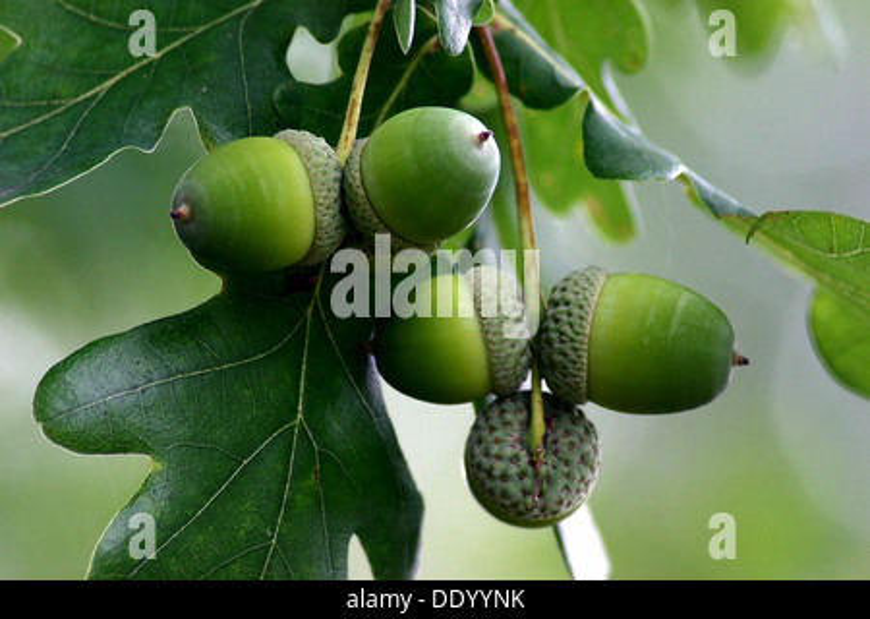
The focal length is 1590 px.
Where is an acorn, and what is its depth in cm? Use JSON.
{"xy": [635, 343], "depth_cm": 20.8}
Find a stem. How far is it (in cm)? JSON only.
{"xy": [524, 235], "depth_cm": 22.0}
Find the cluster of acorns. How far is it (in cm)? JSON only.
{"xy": [470, 339], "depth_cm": 21.0}
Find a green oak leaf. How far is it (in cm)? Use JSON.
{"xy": [240, 440], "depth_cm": 21.7}
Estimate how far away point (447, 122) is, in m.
0.196
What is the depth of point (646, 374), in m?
0.206
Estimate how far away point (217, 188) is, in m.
0.193
